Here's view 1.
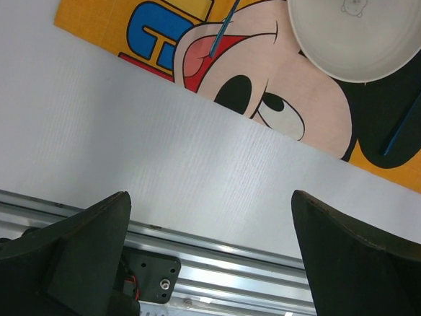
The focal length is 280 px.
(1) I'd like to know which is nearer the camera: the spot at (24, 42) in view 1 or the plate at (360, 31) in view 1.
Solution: The spot at (24, 42) in view 1.
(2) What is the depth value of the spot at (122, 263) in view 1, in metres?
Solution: 0.359m.
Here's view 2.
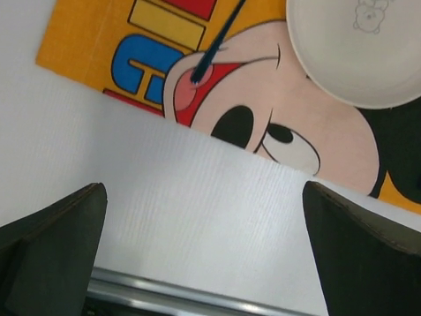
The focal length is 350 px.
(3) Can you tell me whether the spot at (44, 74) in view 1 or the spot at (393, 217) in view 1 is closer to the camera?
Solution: The spot at (44, 74) in view 1.
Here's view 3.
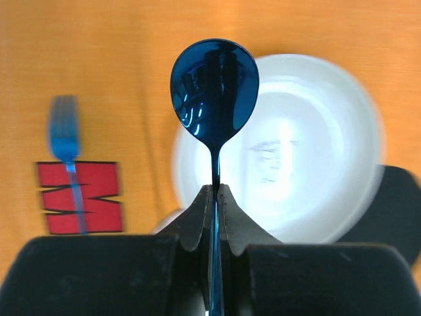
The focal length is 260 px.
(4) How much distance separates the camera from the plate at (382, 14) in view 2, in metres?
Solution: 0.355m.
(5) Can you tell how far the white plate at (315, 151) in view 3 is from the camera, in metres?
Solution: 0.265m.
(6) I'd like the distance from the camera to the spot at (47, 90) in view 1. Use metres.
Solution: 0.301m.
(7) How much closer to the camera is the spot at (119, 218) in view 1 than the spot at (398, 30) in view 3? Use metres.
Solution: 0.118m.
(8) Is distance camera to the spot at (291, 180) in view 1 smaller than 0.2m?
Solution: No.
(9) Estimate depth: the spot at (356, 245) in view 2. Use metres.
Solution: 0.098m.
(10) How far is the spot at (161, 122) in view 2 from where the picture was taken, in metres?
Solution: 0.353m.
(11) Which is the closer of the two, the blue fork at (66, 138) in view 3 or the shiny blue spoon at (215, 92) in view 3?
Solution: The shiny blue spoon.
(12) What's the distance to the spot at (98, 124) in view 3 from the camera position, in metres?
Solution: 0.234m.
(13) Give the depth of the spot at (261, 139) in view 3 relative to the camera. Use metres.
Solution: 0.254m.
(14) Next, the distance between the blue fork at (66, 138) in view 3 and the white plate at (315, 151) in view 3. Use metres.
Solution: 0.239m.
